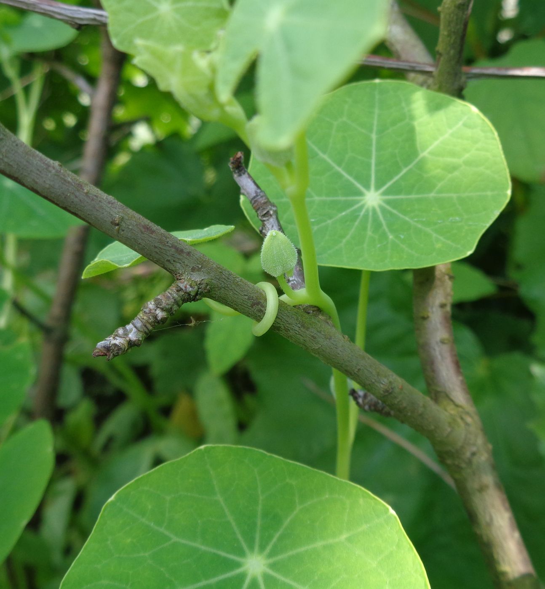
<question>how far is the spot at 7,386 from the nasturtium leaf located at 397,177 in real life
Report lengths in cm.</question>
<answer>13.7</answer>
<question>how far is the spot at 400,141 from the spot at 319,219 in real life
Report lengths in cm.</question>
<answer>3.1</answer>
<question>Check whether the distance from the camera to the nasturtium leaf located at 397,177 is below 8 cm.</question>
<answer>No.</answer>
